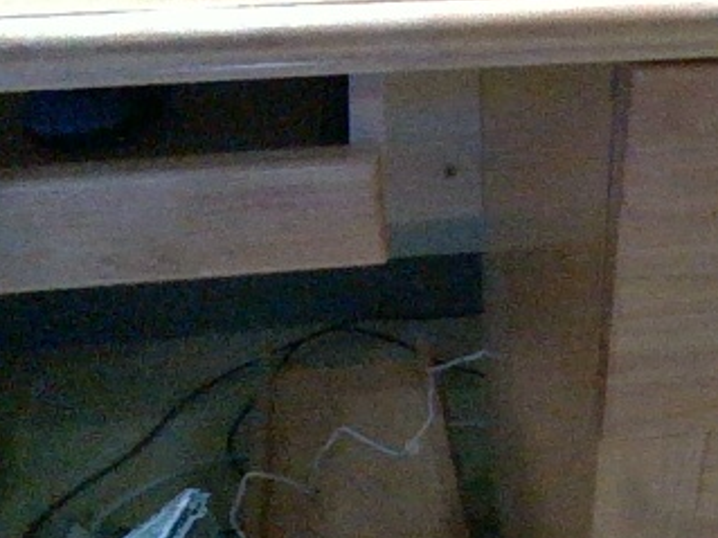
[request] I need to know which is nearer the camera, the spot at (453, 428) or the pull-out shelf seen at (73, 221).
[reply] The pull-out shelf seen at (73, 221)
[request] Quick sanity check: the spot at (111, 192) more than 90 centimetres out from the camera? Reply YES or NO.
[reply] NO
